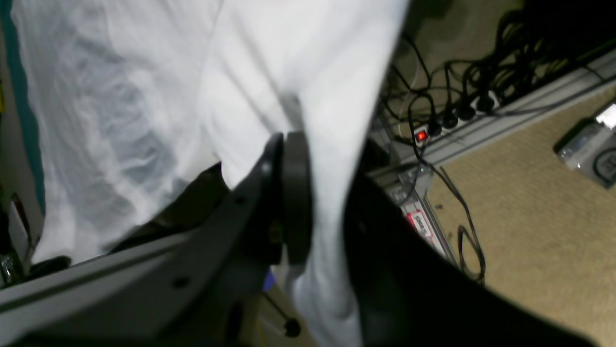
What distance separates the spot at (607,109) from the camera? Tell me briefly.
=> Maybe 23.2 inches.
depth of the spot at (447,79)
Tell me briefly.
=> Roughly 28.9 inches.
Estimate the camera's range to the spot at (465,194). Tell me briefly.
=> Roughly 30.9 inches from the viewpoint.
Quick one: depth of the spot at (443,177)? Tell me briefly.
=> Roughly 32.0 inches from the viewpoint.
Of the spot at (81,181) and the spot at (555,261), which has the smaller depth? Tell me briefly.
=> Going with the spot at (81,181).
